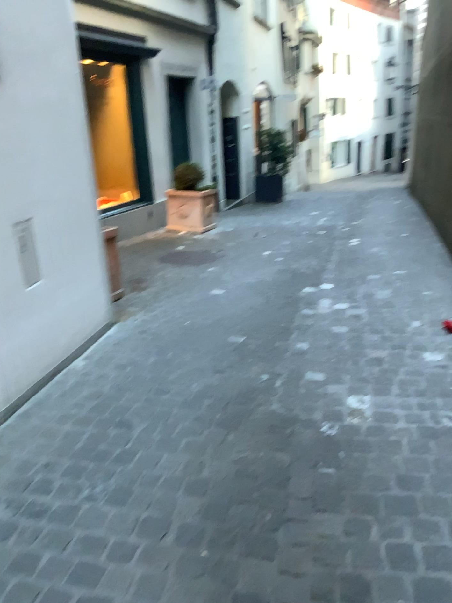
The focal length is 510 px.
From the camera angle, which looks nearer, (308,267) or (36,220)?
(36,220)

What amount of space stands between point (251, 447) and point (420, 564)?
79 cm

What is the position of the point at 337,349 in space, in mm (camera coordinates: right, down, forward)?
(668, 286, 3064)

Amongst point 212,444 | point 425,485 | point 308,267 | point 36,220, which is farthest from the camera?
point 308,267

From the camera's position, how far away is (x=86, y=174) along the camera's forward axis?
10.1 feet

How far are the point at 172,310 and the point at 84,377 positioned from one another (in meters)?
1.19

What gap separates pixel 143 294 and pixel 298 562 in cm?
297

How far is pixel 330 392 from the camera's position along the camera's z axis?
100 inches

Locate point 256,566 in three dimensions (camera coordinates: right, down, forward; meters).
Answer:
(0.09, 0.78, 1.52)

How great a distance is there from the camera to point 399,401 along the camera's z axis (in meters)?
2.42

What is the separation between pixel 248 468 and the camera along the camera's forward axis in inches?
77.5

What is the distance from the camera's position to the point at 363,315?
3.60 m

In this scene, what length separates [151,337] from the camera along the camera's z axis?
10.8 ft

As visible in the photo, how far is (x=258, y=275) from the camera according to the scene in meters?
4.73

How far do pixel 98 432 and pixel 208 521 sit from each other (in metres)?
0.72

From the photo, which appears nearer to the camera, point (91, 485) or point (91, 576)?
point (91, 576)

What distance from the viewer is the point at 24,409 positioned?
7.85ft

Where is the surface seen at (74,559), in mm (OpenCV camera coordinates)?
(-455, 774, 1538)

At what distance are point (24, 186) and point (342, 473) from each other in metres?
1.91

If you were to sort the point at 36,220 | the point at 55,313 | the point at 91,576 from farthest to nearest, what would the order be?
1. the point at 55,313
2. the point at 36,220
3. the point at 91,576

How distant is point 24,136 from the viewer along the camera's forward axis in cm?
243

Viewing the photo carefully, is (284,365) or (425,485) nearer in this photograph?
(425,485)

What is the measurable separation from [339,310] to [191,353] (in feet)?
4.18
